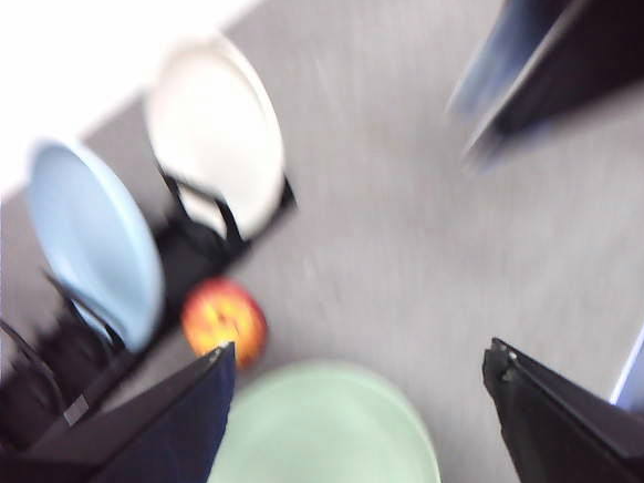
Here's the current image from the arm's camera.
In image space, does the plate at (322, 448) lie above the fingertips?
no

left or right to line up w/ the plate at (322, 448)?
left

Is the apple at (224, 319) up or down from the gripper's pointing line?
down

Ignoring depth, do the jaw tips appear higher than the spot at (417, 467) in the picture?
yes

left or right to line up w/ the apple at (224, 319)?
left

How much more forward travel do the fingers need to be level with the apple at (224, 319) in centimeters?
27.1

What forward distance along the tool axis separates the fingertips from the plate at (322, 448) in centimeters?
21.5

